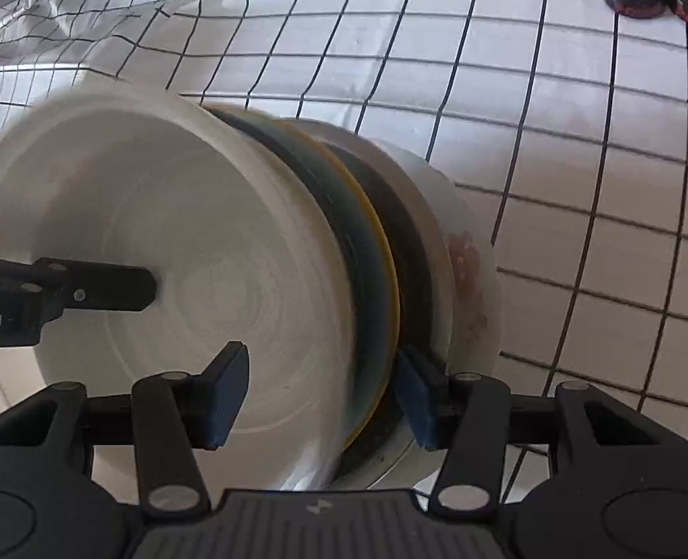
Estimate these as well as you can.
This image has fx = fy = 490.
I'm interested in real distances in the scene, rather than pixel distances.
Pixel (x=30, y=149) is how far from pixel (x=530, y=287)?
22.0 centimeters
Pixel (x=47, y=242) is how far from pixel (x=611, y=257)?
24.4 centimeters
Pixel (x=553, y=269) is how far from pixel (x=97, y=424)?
20.9 centimeters
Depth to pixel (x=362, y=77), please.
29.5 centimeters
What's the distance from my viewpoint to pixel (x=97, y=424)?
8.1 centimeters
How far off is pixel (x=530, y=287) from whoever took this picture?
22.8 centimeters
